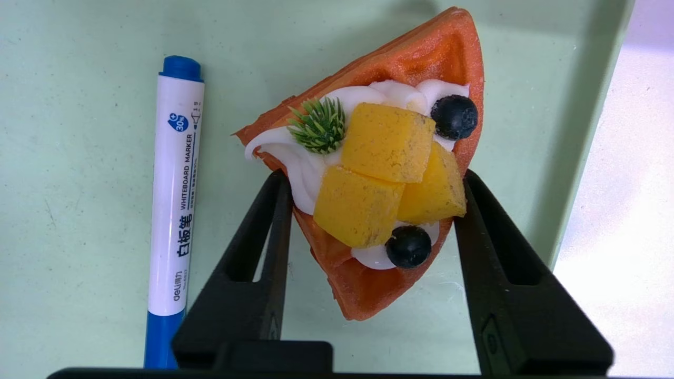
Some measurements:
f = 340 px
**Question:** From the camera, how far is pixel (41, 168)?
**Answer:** 15.1 cm.

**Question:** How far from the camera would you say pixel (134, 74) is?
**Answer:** 14.0 cm.

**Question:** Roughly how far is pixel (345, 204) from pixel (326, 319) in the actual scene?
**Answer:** 8.8 cm.

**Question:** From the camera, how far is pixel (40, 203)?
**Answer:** 15.5 cm.

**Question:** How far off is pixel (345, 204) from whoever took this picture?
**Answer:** 9.7 cm.

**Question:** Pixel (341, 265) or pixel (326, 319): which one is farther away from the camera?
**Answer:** Pixel (326, 319).

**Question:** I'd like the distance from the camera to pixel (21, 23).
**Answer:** 13.7 cm.

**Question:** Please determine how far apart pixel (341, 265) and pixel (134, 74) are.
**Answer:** 11.5 cm.

